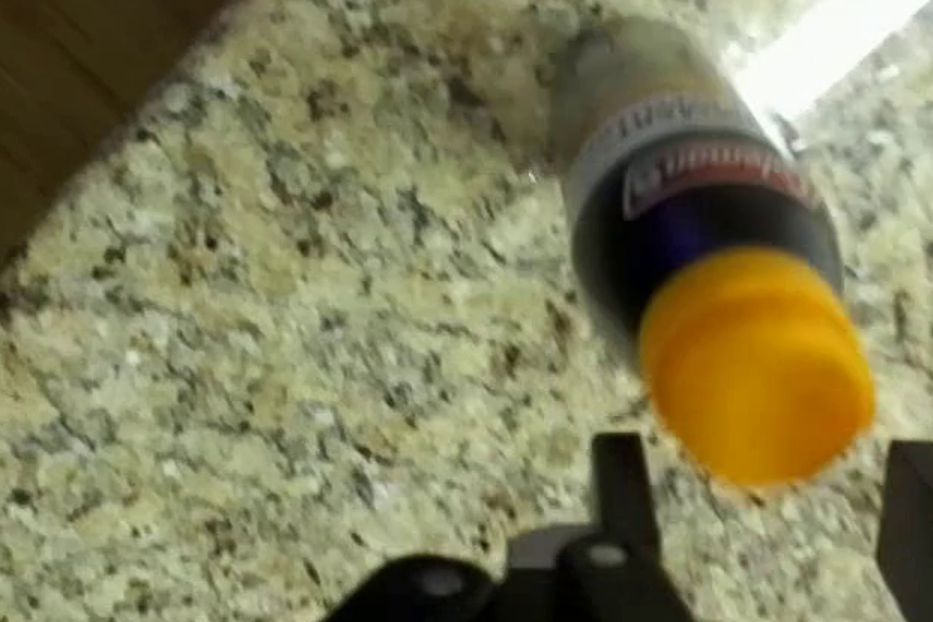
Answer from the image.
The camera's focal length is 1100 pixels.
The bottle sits 19.5 centimetres from the camera.
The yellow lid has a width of 3.3 centimetres.
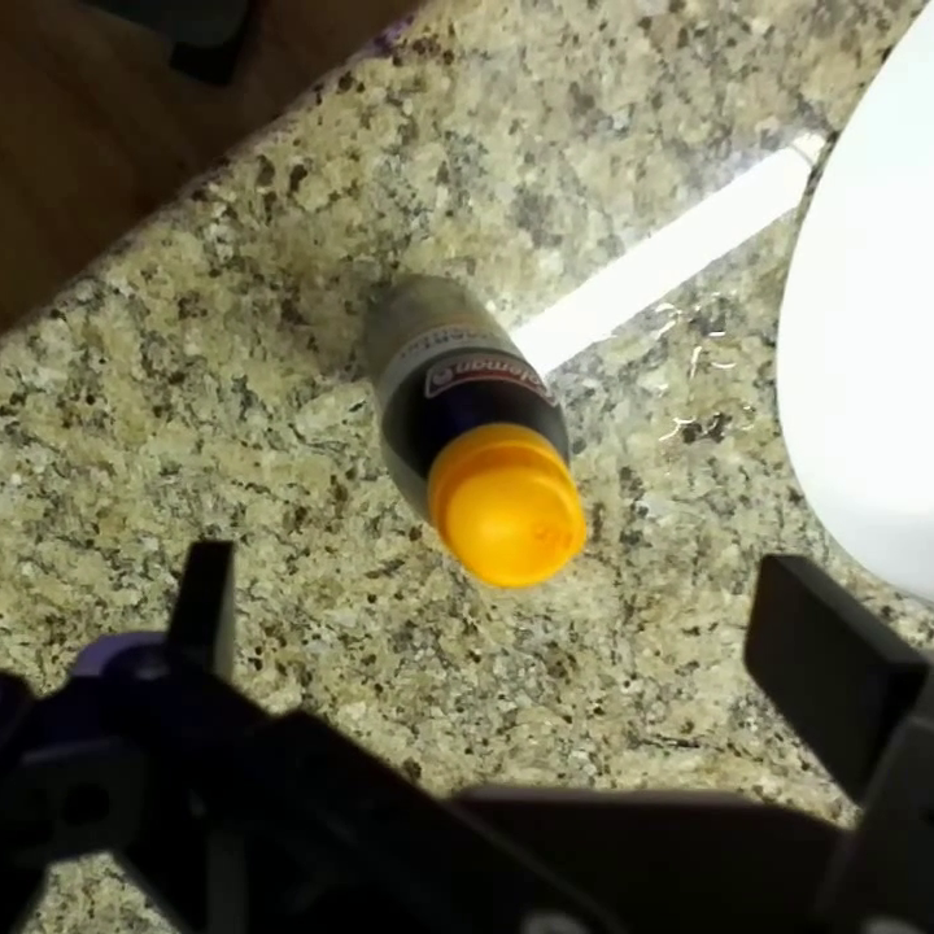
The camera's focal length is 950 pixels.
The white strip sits 37.7 centimetres from the camera.
